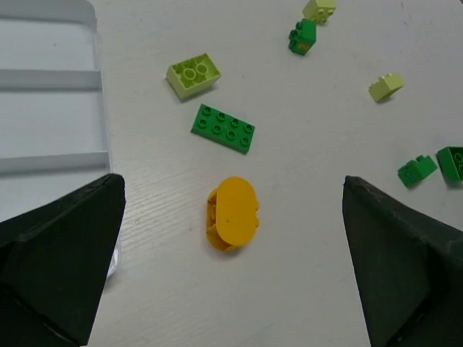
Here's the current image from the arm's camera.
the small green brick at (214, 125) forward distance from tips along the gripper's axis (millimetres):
191
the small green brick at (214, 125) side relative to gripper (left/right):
left
